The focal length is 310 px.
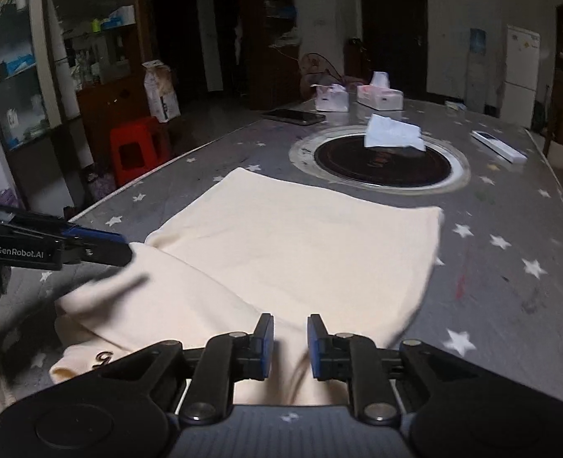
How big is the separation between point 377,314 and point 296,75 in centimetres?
427.8

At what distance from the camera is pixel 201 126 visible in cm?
341.3

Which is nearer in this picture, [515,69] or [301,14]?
[515,69]

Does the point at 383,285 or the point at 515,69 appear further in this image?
the point at 515,69

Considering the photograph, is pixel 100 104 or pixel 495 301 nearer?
pixel 495 301

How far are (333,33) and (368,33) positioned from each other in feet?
2.61

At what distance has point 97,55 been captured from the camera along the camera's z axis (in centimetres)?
174.2

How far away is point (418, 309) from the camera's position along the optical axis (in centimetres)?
22.0

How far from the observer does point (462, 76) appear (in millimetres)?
3573

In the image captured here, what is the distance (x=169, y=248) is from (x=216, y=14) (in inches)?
200.05

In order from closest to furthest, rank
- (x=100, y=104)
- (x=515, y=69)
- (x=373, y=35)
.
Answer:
(x=100, y=104)
(x=515, y=69)
(x=373, y=35)

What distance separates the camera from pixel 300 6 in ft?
11.35

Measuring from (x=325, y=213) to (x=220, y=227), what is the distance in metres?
0.11

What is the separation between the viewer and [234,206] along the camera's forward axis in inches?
14.11

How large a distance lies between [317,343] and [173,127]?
2400mm

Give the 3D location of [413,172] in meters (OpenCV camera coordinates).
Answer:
(0.200, -0.087, 0.435)

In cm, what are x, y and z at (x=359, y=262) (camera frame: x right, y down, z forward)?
(6.8, 2.9, 26.3)

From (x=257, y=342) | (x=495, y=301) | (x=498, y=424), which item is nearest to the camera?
(x=498, y=424)

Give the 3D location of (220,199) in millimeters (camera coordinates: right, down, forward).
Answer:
(-76, -37, 374)

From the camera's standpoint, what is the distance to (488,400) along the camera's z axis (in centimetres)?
4.7

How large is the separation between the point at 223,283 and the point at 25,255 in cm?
16.2

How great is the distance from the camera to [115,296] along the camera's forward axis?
231 millimetres

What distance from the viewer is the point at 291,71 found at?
381.7 centimetres
